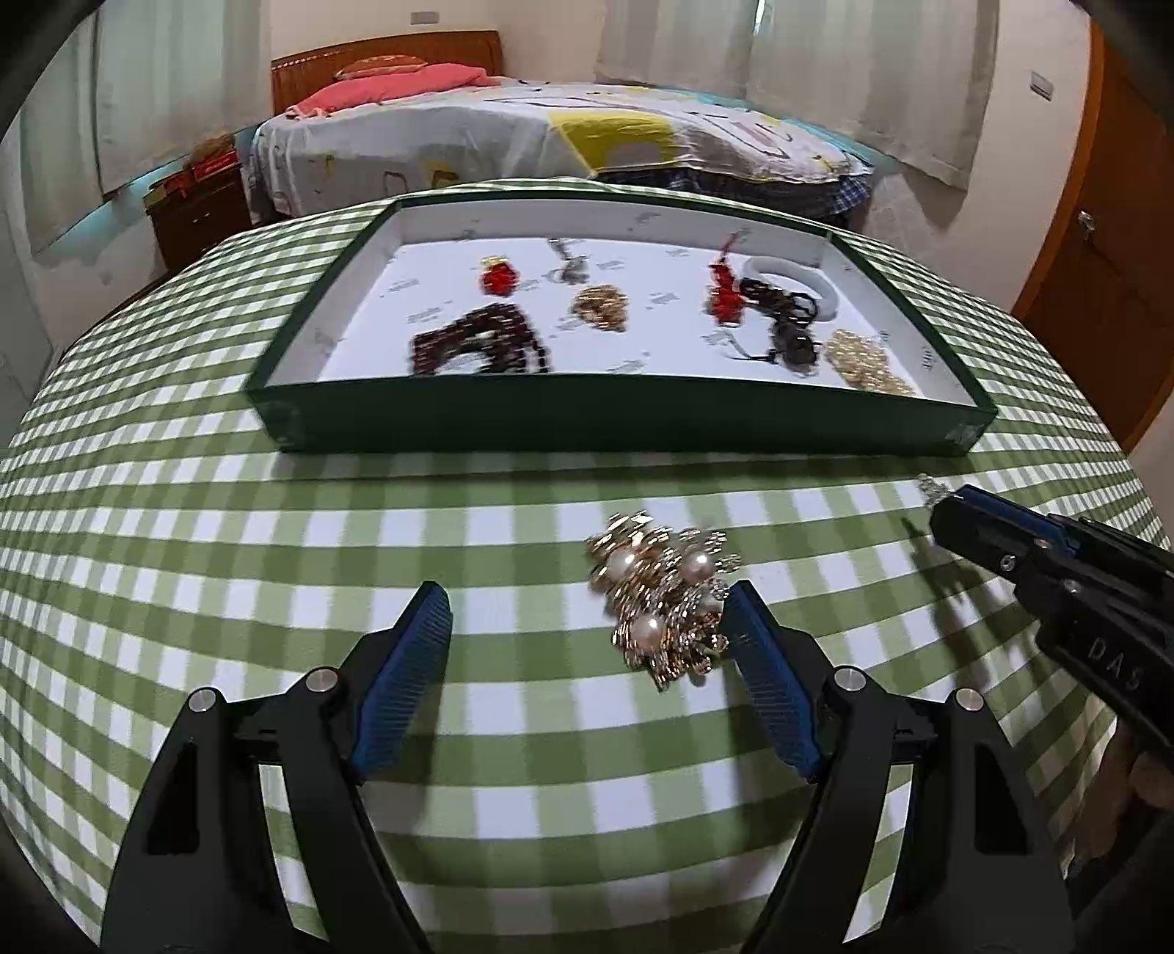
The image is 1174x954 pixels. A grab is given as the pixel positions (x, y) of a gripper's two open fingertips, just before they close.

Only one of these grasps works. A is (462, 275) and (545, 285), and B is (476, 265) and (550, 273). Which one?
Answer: A

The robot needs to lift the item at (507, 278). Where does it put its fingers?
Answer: [[455, 294], [542, 274]]

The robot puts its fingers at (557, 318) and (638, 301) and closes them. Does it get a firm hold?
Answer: Yes

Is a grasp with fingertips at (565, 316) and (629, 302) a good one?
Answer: Yes

